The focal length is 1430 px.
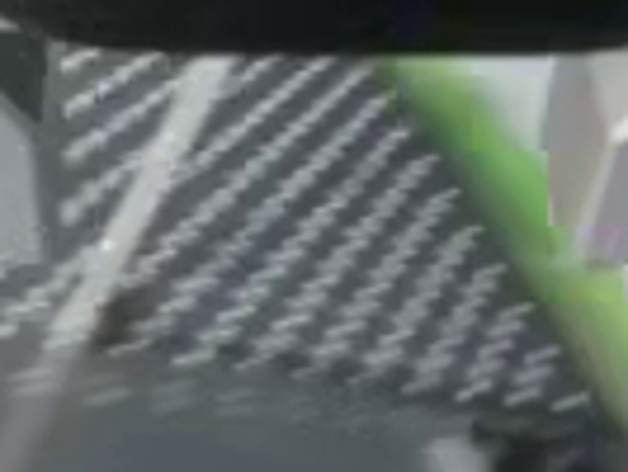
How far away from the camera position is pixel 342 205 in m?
0.497

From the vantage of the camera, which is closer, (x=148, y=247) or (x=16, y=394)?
(x=16, y=394)

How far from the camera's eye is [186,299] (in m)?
0.414

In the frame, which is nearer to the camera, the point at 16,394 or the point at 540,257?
the point at 16,394

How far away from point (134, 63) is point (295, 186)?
73 mm

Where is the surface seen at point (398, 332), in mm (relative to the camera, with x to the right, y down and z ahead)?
(26, 30, 455)

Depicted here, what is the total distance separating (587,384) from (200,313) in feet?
0.479

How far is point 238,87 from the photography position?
526mm

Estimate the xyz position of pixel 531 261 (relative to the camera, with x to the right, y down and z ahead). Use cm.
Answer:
(7.9, 0.9, 53.4)

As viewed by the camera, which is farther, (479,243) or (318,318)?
(479,243)

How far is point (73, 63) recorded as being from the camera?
483 millimetres

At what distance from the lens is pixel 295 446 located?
39.0cm

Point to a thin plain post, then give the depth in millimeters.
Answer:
[129, 233], 365 millimeters

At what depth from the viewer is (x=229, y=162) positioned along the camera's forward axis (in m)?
0.482

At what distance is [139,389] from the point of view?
0.376m

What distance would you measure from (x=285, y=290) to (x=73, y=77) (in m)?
0.106

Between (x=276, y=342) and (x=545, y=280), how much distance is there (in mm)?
143

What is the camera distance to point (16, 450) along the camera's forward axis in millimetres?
339
